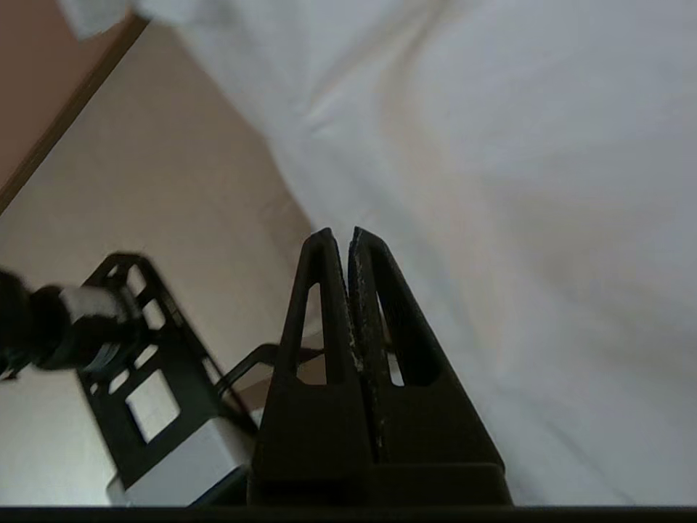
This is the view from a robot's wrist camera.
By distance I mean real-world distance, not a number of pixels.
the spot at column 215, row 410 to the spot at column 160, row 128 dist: 3 feet
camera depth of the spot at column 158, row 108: 4 feet
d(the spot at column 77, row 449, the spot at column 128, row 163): 3 feet
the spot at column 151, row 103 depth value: 4 feet
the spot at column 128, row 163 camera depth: 4 feet
